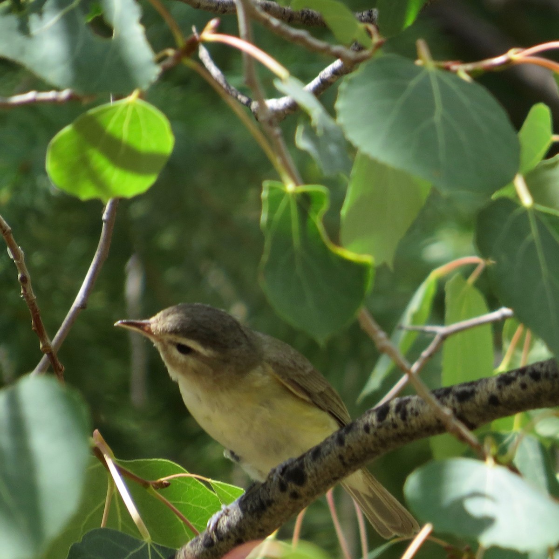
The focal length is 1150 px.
**The thin twig near <86, 282> and the bird near <260, 399>: distance?**
4 in.

**Depth estimate for point <357, 79>, please.**
10 in.

**The thin twig near <86, 282> — depth?**
13 in.

**At what distance from the camera does the bird near <260, 399> appear?**
16 in.

**What's the distance from my viewpoint to point <170, 207>?**
20 in.

**Need depth of point <137, 220> from the camera.**
20 in.

